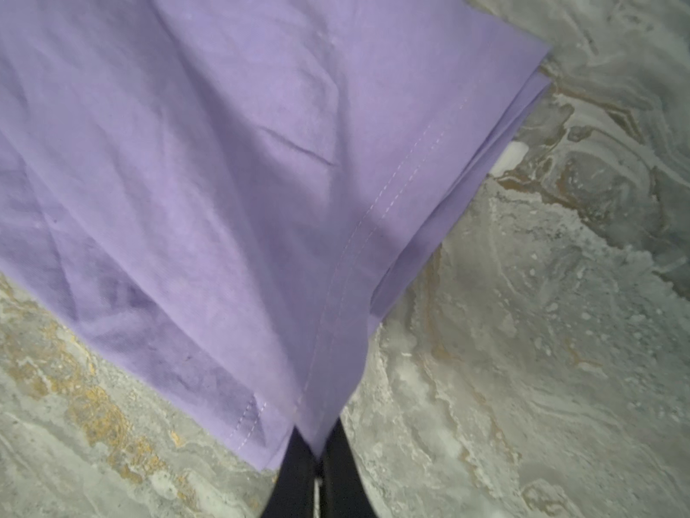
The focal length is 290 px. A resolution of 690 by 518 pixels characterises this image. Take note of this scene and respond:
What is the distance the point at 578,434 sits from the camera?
15.3 cm

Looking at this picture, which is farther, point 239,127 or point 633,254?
point 633,254

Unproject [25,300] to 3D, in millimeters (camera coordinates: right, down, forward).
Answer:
(-169, 20, 139)

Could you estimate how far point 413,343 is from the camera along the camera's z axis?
147 millimetres

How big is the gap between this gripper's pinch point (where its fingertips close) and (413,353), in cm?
6.6

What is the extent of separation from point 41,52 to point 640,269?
275 millimetres

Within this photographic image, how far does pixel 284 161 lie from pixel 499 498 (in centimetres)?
18.8

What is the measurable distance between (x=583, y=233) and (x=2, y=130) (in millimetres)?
263

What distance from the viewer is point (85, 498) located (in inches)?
6.00

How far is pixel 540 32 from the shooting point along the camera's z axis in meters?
0.133

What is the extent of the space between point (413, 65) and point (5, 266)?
0.218 m

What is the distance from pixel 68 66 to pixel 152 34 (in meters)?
0.036

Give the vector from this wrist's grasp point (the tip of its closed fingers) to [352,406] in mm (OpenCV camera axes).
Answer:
(11, 21, 54)

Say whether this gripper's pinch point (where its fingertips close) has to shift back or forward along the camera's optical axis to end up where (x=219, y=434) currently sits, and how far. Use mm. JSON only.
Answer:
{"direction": "forward", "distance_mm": 47}

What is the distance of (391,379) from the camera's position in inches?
5.85

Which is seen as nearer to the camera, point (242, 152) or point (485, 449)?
point (242, 152)

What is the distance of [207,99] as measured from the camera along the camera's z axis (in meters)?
0.118

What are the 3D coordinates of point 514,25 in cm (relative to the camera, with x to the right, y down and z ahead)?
(7.4, -9.6, 13.2)

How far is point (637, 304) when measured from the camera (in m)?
0.147

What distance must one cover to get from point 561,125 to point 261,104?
0.441 ft

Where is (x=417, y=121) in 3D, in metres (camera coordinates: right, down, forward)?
(0.032, -0.058, 0.133)

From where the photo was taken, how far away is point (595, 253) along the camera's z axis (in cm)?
14.4

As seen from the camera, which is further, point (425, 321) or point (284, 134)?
point (425, 321)

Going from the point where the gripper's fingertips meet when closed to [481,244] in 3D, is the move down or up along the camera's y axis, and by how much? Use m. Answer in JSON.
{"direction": "up", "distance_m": 0.055}

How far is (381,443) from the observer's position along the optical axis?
0.498 feet
